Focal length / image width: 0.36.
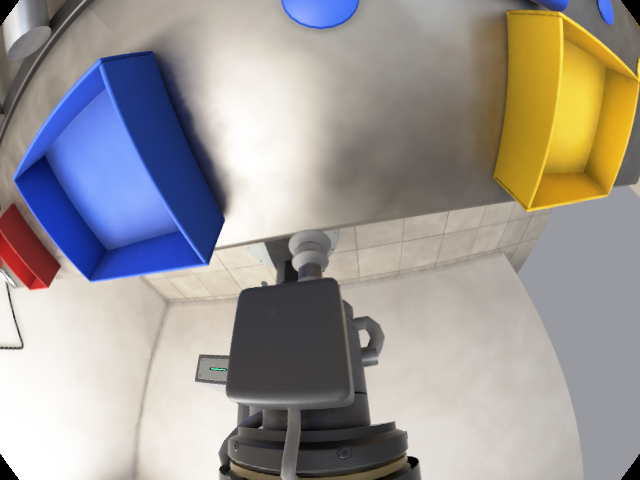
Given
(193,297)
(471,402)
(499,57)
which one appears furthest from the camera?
(193,297)

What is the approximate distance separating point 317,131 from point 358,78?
0.039 metres

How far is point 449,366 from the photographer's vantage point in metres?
1.094

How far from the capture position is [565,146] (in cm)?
11.2

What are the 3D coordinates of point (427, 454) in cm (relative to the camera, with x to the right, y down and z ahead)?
(57.0, 113.8, 75.6)

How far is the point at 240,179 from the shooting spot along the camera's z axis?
141mm

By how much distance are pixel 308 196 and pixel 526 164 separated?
151mm

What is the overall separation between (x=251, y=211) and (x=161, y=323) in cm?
220.2

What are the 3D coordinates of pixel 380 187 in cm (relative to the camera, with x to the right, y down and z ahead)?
(4.1, -3.6, 15.1)

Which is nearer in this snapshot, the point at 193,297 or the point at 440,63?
the point at 440,63

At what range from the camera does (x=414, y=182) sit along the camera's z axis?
0.148 meters

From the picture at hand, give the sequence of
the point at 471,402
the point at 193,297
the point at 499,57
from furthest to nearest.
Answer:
the point at 193,297 > the point at 471,402 > the point at 499,57

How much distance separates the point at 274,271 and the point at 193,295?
0.842 meters

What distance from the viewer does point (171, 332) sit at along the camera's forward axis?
1.596 m

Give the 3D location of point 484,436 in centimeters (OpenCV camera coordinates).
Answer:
(91.3, 109.0, 71.5)

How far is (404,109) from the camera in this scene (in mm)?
113

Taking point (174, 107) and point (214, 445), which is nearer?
point (174, 107)

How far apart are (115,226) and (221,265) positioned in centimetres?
143.9

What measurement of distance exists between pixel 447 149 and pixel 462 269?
5.817ft

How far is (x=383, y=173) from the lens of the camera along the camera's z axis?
143mm

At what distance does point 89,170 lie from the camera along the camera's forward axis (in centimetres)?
11.2

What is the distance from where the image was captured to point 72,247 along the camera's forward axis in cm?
12.6

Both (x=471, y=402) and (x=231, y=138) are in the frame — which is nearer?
(x=231, y=138)
